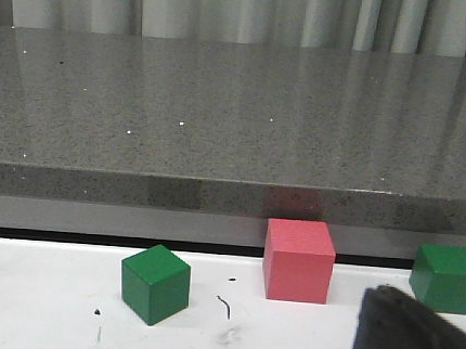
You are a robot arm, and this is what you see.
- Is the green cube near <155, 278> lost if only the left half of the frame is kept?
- no
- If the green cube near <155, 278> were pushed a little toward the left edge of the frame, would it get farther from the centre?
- yes
